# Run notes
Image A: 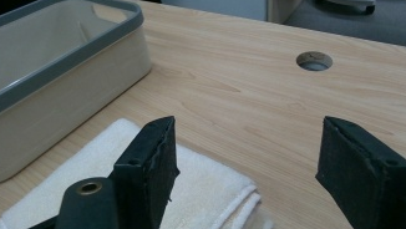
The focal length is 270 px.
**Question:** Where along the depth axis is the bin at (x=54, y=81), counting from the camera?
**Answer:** About 28.7 cm

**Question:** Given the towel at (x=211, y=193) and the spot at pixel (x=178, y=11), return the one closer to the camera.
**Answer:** The towel at (x=211, y=193)

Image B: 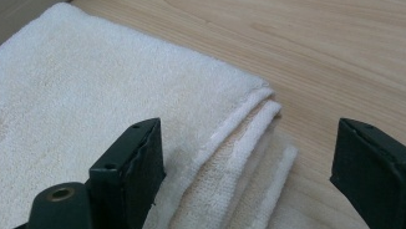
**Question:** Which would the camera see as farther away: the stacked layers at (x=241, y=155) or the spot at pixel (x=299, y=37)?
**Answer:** The spot at pixel (x=299, y=37)

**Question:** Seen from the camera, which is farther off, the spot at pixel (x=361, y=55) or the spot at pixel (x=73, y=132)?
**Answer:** The spot at pixel (x=361, y=55)

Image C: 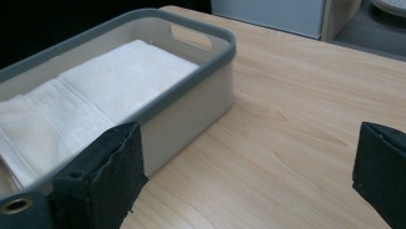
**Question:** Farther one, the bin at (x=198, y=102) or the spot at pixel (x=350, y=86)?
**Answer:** The spot at pixel (x=350, y=86)

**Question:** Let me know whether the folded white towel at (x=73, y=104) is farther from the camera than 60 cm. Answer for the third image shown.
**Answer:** No

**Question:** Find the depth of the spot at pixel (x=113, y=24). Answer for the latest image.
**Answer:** About 37.8 cm

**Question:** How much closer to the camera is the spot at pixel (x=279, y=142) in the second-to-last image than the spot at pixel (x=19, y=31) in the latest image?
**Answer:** 80.9 cm

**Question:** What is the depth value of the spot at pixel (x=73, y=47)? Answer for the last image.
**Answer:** About 35.3 cm

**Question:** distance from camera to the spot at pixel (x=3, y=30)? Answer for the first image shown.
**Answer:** About 39.9 cm

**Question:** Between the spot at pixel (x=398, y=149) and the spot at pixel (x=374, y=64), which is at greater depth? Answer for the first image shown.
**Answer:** The spot at pixel (x=374, y=64)

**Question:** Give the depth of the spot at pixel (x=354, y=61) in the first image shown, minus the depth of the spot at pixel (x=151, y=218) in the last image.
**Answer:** 10.2 cm

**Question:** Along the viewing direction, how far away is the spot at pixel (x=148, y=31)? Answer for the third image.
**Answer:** About 40.3 cm

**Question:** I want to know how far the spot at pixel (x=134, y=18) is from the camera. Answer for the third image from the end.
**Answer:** About 33.7 cm

